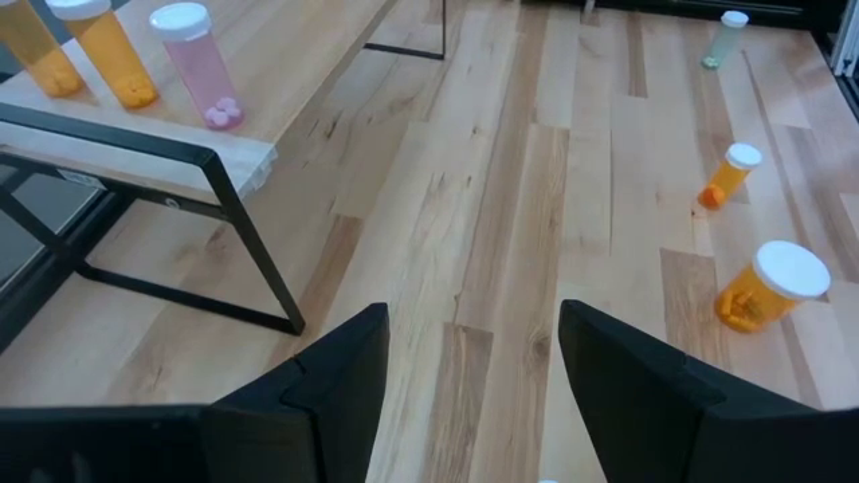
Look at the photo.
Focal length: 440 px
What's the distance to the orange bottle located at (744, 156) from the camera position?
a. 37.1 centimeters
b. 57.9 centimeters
a. 37.1 centimeters

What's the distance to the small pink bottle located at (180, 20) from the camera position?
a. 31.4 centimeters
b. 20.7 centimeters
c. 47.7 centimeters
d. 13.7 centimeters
b. 20.7 centimeters

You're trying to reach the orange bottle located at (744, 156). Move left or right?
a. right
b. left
a. right

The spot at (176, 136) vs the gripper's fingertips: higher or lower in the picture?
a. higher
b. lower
a. higher

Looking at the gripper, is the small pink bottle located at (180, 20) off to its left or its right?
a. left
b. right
a. left

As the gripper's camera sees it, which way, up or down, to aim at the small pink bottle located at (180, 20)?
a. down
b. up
b. up

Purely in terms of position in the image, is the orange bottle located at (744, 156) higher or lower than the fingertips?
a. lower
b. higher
b. higher

